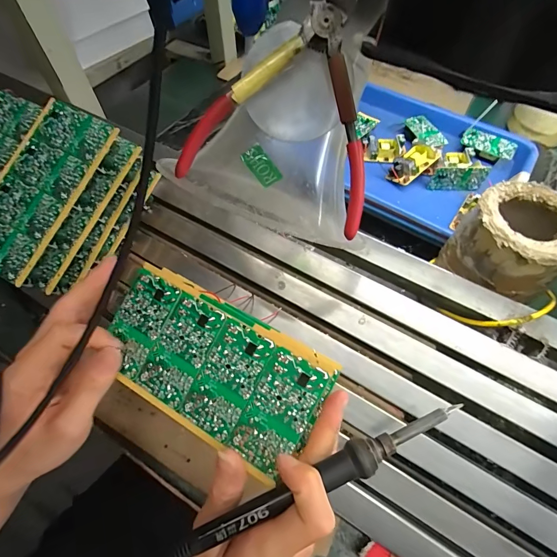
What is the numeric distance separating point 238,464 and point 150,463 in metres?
0.178

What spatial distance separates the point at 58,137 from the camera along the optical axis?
0.309 m

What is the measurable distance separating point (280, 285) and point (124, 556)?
15.88 inches

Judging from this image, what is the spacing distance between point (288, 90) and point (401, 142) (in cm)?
37.3

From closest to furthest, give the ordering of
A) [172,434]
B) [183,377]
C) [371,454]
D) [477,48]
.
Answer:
[477,48]
[371,454]
[183,377]
[172,434]

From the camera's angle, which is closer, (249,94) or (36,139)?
(249,94)

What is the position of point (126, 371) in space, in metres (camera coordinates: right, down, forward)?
(-0.112, 0.069, 0.250)

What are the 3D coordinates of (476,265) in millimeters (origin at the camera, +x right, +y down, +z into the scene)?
(186, -12, 318)

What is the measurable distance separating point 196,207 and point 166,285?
16.1 cm

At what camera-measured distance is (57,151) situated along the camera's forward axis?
30.7cm

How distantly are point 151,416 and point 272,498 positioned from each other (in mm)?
197

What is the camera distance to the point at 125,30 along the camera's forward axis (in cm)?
75.2

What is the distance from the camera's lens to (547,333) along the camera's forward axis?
288 mm

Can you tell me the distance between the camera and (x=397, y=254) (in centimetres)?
32.9

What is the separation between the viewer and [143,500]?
459mm

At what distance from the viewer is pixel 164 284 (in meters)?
0.254

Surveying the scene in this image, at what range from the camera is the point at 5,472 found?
0.230 m

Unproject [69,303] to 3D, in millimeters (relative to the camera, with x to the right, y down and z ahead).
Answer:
(-153, 18, 248)

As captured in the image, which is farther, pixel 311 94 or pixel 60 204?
pixel 60 204

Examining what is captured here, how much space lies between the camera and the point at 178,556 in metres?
0.190

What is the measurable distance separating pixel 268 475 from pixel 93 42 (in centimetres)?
89.5

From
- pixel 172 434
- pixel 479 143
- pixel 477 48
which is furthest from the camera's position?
pixel 479 143

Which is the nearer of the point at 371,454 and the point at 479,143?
the point at 371,454
